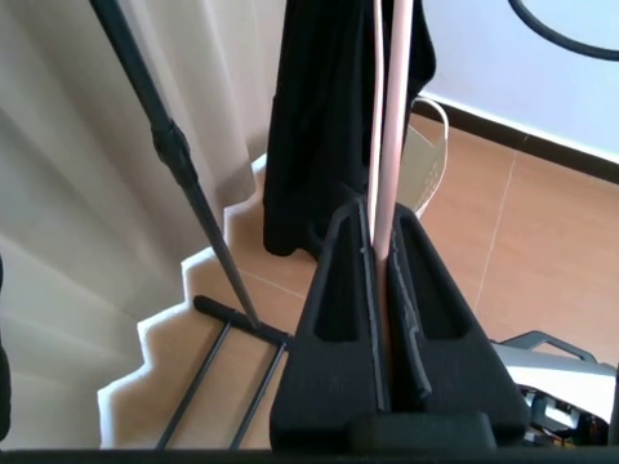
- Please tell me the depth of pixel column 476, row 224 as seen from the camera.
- 137 centimeters.
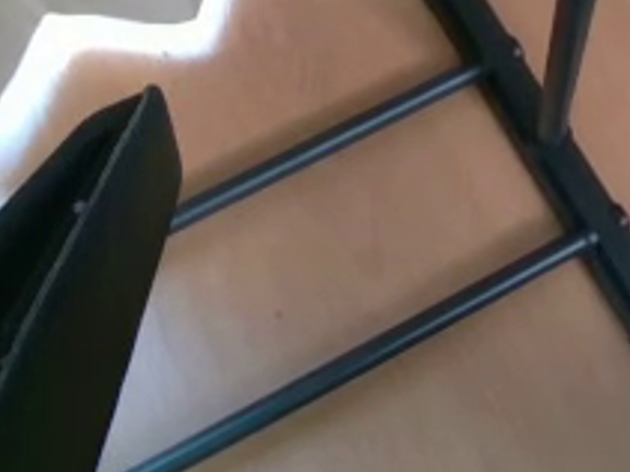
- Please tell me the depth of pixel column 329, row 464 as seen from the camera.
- 73 centimeters.
